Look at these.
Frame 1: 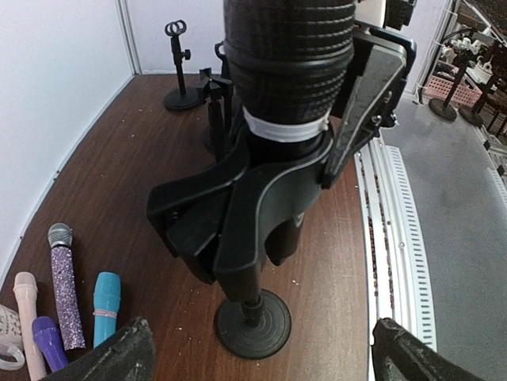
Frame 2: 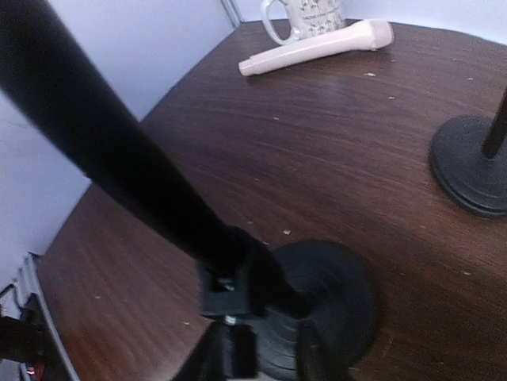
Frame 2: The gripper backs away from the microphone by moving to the left.
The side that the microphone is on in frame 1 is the left.
